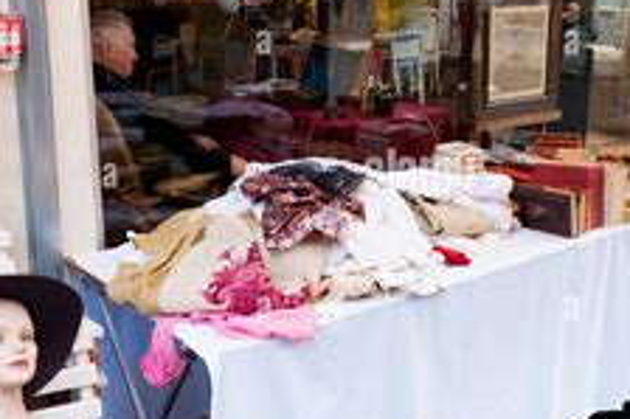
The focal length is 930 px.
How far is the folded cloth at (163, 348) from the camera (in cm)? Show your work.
Edge pixels: (179, 317), (154, 388)
Physical span: about 19.7 cm
Span in pixels = sqrt((179 - 154)^2 + (388 - 317)^2) = 75 px
Distance from the camera = focal length * physical span / span in pixels = 930 * 19.7 / 75 = 244.3 cm
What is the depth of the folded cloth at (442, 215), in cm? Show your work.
Edge pixels: (412, 210), (495, 230)
Physical span: about 29.0 cm
Span in pixels = sqrt((495 - 412)^2 + (230 - 210)^2) = 85 px
Distance from the camera = focal length * physical span / span in pixels = 930 * 29.0 / 85 = 317.3 cm
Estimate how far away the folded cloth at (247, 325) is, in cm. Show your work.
Edge pixels: (192, 322), (316, 312)
Physical span: about 32.3 cm
Span in pixels = sqrt((316 - 192)^2 + (322 - 312)^2) = 124 px
Distance from the camera = focal length * physical span / span in pixels = 930 * 32.3 / 124 = 242.2 cm
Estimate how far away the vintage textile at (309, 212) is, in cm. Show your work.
Edge pixels: (241, 181), (364, 180)
Physical span: about 36.3 cm
Span in pixels = sqrt((364 - 241)^2 + (181 - 180)^2) = 123 px
Distance from the camera = focal length * physical span / span in pixels = 930 * 36.3 / 123 = 274.5 cm
